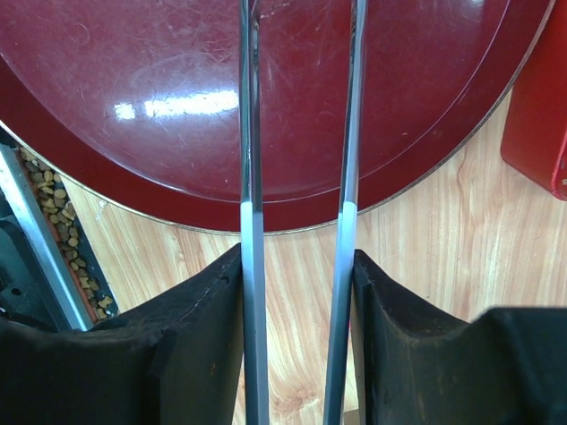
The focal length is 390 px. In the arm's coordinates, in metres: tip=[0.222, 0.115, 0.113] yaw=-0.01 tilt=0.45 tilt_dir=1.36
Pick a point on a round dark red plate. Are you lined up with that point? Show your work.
Round dark red plate: at (103, 73)
Where the gripper would land: (291, 171)
Offset right in the picture ≈ -0.099 m
Offset up in the picture ≈ 0.061 m
Picture right, in the arm's axes = (cos(yaw), sin(yaw)) = (cos(-0.01), sin(-0.01)) = (1.000, -0.010)
Picture up, in the arm's axes = (-sin(yaw), cos(yaw)) = (0.010, 1.000)
Move = offset right × picture right + offset up × picture up = -0.099 × (1.000, -0.010) + 0.061 × (0.010, 1.000) = (-0.098, 0.062) m
New position = tip + move = (0.222, 0.115) + (-0.098, 0.062) = (0.124, 0.177) m
Length of the move = √((-0.098)² + 0.062²) = 0.116 m
Lined up (within 0.02 m)? 0.116 ≥ 0.02, so no
